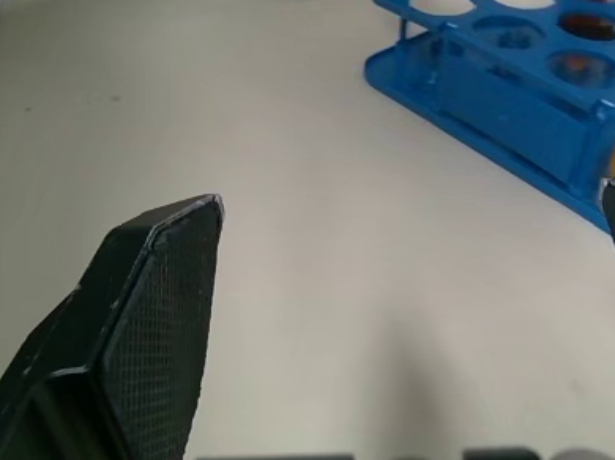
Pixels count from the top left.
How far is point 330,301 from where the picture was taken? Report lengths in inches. 7.8 in
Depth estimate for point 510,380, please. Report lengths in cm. 17.7 cm
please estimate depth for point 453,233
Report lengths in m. 0.218 m
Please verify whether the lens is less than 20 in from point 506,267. yep
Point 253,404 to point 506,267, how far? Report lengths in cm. 9.5 cm
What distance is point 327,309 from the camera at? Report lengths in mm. 196 mm
